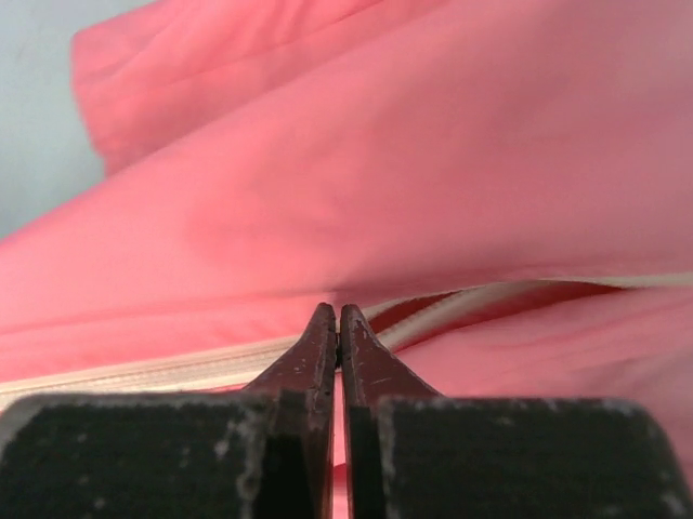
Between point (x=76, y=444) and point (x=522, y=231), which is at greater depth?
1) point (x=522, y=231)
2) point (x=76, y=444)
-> 1) point (x=522, y=231)
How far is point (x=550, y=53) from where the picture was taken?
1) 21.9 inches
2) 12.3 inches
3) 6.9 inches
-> 3) 6.9 inches
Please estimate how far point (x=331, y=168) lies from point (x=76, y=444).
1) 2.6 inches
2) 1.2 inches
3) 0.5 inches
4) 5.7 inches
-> 4) 5.7 inches
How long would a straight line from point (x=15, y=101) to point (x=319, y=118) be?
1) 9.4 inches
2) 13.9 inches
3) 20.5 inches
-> 2) 13.9 inches
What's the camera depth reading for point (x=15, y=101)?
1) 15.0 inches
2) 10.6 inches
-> 1) 15.0 inches
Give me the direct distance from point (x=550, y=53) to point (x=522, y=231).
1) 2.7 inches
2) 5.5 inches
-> 1) 2.7 inches
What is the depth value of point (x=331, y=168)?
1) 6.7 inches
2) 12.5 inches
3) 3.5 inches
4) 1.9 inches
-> 1) 6.7 inches
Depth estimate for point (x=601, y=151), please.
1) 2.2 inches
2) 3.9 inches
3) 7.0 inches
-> 3) 7.0 inches
